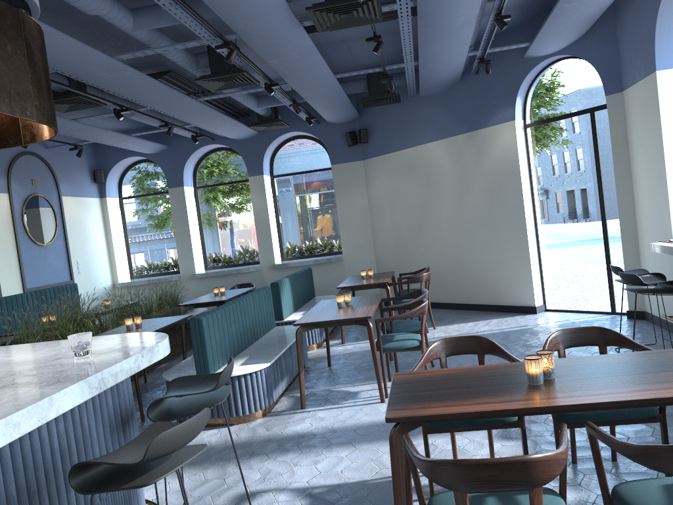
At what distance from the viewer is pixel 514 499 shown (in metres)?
2.14

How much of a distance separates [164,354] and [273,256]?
8.10 meters

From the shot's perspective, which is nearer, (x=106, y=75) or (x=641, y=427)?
(x=641, y=427)

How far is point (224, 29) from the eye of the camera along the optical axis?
6.55m

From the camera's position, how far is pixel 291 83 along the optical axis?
743cm

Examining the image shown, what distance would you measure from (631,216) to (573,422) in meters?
4.68

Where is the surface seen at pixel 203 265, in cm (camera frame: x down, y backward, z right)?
(27, -1167, -266)

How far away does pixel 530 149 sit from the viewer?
8063mm

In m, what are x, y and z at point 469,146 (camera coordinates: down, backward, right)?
(-1.57, -8.64, 1.97)

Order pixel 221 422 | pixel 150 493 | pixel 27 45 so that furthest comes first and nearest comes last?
pixel 221 422 > pixel 150 493 > pixel 27 45

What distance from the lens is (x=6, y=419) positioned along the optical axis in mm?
1821

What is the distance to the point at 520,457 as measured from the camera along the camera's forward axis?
5.85 ft

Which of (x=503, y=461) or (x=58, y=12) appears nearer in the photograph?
(x=503, y=461)

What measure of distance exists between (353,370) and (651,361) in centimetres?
385

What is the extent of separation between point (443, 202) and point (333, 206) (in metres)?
2.70

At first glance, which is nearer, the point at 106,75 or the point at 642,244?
the point at 106,75

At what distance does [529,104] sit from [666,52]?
232 cm

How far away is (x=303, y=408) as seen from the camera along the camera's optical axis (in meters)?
5.14

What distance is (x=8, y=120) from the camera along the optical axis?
312 cm

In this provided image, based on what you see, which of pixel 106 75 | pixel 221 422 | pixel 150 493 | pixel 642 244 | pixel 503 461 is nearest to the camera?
pixel 503 461

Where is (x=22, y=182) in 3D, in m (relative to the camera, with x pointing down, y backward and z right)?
(-1.11, -9.23, -4.97)

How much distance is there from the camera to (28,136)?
3.10m

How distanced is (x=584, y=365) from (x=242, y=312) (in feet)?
12.3
